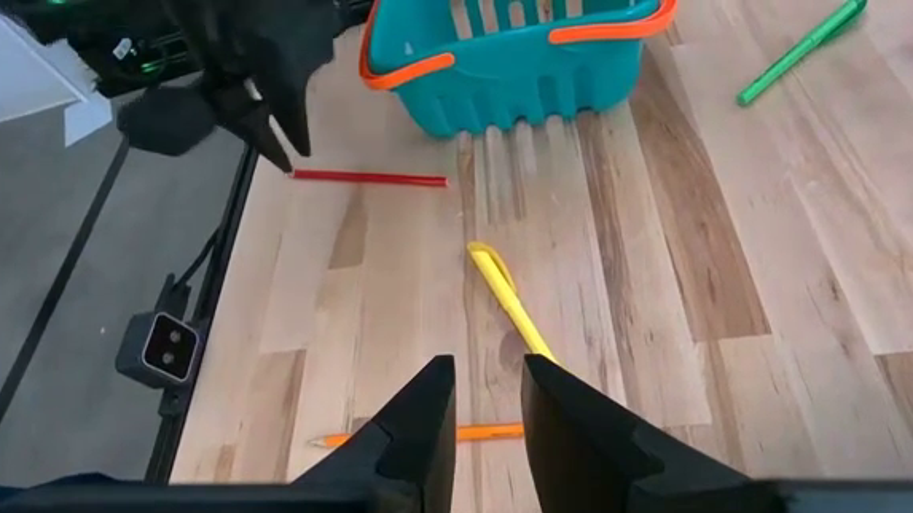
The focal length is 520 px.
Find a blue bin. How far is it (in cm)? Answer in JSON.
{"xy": [536, 70], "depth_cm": 38.0}
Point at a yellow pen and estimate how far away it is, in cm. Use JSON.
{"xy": [489, 263], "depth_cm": 37.0}
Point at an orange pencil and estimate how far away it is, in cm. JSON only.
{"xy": [483, 430], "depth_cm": 31.6}
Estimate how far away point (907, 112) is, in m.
0.35
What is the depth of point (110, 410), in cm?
151.4
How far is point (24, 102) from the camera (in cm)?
263.9
